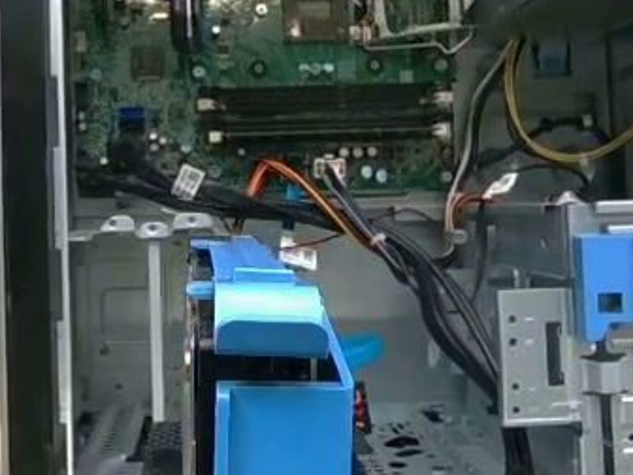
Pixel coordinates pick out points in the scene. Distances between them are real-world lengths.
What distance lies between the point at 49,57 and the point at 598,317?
26.4 centimetres

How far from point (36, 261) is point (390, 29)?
0.283m

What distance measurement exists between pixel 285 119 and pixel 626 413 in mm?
241

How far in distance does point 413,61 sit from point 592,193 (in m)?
0.147

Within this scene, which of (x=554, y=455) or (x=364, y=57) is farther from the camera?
(x=364, y=57)

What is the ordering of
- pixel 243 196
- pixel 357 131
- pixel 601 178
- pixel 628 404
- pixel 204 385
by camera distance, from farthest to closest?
pixel 601 178 → pixel 357 131 → pixel 243 196 → pixel 628 404 → pixel 204 385

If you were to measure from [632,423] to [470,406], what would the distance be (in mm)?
151

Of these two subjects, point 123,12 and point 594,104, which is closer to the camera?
point 123,12

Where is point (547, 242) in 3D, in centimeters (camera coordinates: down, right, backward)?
(0.1, 10.9, -37.9)

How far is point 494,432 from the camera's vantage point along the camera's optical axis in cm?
47.2

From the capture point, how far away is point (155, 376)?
1.525 ft

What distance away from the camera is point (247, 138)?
0.462 m

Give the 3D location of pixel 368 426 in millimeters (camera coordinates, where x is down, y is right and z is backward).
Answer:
(116, 30, -484)

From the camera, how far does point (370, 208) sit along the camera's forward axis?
19.53 inches

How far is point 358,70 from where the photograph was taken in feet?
1.588

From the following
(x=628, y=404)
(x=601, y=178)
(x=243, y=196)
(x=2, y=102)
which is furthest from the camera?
(x=601, y=178)

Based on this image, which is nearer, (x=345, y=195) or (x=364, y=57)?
(x=345, y=195)

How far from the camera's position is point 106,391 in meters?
0.481

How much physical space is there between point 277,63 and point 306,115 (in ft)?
0.132

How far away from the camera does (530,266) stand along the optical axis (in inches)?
15.68

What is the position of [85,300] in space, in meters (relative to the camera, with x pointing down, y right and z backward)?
(0.042, -0.150, -0.478)

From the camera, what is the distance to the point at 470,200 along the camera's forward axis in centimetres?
46.8

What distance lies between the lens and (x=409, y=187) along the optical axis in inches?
19.51
